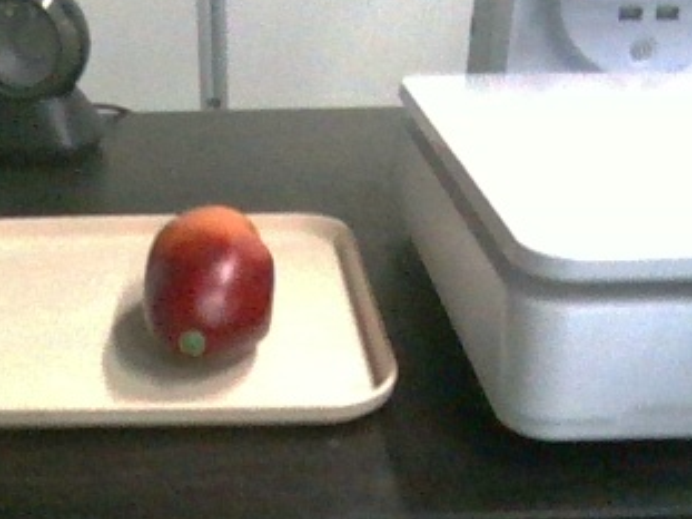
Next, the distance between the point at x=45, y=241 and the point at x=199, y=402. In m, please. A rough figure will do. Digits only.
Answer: 0.22
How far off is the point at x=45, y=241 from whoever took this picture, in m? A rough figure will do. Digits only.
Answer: 0.54
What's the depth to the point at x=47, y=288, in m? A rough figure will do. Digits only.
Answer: 0.48
